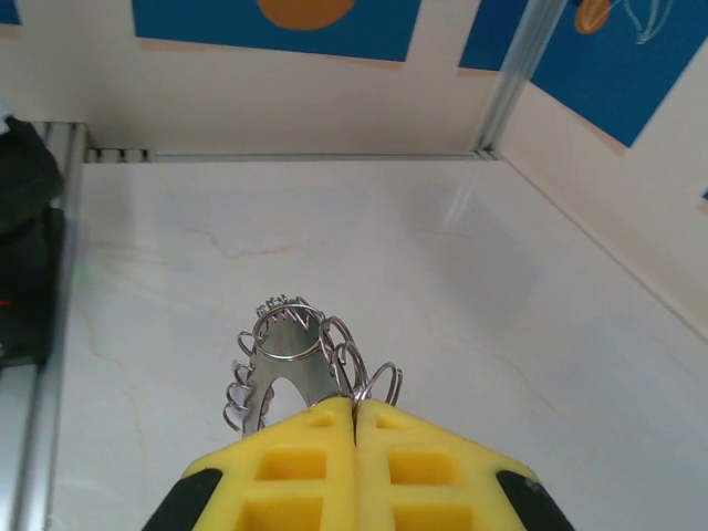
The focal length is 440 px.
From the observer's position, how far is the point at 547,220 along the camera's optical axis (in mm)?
700

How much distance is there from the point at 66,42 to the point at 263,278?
40.5 cm

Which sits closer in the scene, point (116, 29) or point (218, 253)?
point (218, 253)

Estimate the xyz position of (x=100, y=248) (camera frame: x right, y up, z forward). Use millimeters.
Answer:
(-266, 18, 456)

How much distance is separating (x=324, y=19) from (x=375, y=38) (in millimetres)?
92

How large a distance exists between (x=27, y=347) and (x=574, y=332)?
55.5 cm

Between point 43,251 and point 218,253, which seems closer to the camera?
point 43,251

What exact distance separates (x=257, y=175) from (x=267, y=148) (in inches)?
6.14

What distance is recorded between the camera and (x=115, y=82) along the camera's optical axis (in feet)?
1.96

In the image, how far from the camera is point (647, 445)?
0.42m

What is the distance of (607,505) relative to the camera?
1.190ft

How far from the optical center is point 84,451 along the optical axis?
310mm

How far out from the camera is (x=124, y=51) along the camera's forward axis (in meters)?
0.57

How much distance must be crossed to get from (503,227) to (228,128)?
463 mm

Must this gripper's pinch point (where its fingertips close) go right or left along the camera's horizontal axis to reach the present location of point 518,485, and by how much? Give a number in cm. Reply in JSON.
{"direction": "right", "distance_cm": 2.2}

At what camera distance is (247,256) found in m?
0.49

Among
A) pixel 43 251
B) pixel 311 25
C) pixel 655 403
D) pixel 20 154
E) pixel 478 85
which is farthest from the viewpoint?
pixel 478 85

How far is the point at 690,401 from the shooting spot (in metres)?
0.47

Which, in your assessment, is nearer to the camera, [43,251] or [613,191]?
[43,251]

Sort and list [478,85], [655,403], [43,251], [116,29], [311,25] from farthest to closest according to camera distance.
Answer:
[478,85] → [311,25] → [116,29] → [655,403] → [43,251]

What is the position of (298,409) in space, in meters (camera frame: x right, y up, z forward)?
(-0.046, -0.123, 0.370)

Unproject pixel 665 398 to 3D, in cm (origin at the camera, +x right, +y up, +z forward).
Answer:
(34.0, -14.4, 46.6)

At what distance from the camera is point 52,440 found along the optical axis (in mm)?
311

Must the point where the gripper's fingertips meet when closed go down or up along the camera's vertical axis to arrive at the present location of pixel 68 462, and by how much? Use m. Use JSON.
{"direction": "down", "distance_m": 0.105}

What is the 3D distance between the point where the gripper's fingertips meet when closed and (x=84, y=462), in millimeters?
303

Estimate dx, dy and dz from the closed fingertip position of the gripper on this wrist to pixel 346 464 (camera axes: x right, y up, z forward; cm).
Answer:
(-0.2, 0.4, -2.9)

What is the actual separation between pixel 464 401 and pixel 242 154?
0.49m
